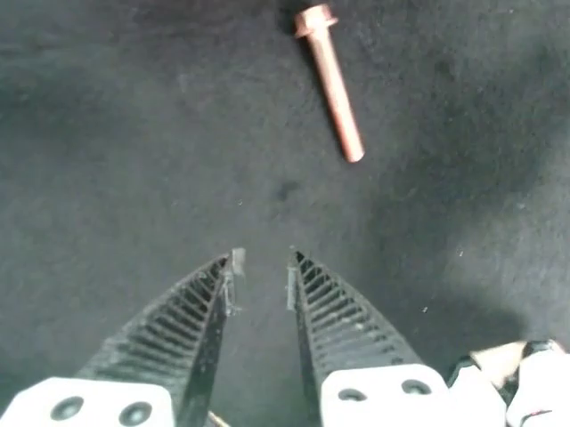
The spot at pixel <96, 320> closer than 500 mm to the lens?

Yes

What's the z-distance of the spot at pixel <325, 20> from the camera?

193 mm

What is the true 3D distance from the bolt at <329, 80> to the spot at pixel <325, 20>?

27 mm

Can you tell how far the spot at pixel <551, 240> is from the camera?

232 mm

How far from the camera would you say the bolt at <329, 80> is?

200 mm

